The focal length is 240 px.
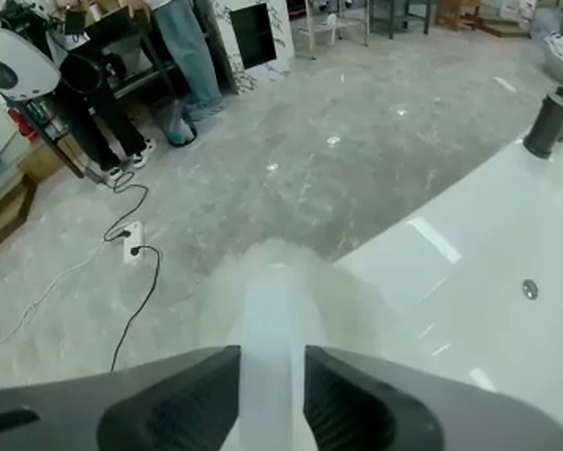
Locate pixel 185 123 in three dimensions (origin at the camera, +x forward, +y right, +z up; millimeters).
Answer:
(1365, -596, 642)

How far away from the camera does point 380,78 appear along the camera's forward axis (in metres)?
1.551

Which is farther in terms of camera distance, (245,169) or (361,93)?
(361,93)

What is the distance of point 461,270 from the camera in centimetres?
19.3

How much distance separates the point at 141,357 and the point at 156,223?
0.610 m

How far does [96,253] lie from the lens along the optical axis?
3.353 feet

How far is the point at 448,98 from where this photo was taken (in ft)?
4.311

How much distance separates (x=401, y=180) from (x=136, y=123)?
2.071 meters

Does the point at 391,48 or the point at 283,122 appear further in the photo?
the point at 391,48

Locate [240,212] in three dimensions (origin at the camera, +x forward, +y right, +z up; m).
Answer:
(1.013, -0.176, 0.058)

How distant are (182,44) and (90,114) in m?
0.704

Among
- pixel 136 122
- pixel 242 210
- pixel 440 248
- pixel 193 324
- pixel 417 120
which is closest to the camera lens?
pixel 440 248

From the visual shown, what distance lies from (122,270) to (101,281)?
0.126 metres

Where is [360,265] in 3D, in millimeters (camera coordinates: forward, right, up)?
(209, 71, -36)

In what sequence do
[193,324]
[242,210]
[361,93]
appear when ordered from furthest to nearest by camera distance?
[361,93] → [242,210] → [193,324]

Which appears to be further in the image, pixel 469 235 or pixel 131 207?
pixel 131 207

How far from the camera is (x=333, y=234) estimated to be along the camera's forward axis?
0.881 m

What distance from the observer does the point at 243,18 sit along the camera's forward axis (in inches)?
51.47

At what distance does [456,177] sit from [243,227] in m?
0.971

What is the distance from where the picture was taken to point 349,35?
7.459 feet

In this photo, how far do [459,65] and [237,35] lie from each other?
1.884 meters

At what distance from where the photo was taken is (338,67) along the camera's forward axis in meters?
1.751

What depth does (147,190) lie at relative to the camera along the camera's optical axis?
122.5 cm
